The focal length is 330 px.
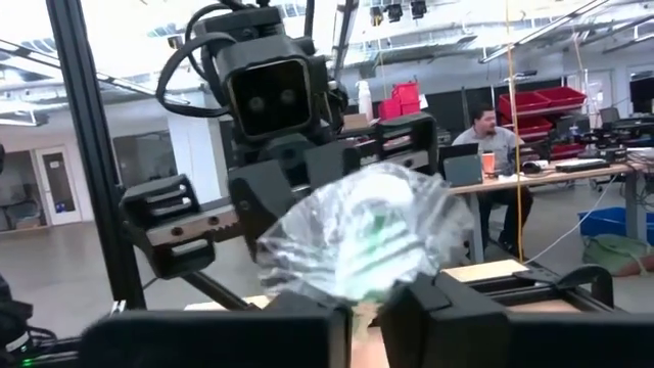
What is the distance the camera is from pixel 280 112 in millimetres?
193

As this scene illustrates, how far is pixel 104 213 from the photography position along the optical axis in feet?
1.71

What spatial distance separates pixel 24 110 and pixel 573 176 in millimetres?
6061

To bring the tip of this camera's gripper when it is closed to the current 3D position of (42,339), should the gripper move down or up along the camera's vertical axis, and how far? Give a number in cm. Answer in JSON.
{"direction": "down", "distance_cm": 26.4}

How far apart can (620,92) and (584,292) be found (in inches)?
210.86

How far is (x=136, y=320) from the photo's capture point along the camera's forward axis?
0.113 feet

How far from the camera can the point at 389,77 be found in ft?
14.79

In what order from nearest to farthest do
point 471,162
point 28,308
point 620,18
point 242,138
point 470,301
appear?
point 470,301 → point 242,138 → point 28,308 → point 471,162 → point 620,18

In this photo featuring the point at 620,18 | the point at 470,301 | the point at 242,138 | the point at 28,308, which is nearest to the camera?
the point at 470,301

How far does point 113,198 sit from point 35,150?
208.00 inches

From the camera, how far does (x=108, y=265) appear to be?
52.7 cm

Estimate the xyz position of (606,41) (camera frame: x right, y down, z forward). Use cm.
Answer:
(376.5, -195.6, 443.0)

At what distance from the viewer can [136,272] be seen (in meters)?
0.55

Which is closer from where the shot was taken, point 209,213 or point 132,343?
point 132,343

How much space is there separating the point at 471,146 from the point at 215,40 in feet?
7.05

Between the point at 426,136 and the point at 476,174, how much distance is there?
6.914 feet

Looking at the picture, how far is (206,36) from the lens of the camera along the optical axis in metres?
0.20

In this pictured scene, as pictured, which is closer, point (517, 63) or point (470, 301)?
point (470, 301)

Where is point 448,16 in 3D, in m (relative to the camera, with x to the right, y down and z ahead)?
(1.580, -2.232, 4.333)

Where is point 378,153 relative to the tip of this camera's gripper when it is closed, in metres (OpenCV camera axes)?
(0.020, -0.038, 0.093)

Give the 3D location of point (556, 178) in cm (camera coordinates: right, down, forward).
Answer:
(143.1, -4.7, 205.6)

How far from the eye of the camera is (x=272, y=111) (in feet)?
0.63

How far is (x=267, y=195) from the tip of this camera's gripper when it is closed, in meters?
0.07

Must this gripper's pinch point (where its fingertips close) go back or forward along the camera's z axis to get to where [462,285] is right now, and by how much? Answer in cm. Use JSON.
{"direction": "back", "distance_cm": 4.1}

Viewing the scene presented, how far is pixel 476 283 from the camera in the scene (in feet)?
2.01

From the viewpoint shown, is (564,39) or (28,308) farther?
(564,39)

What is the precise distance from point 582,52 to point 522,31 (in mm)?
902
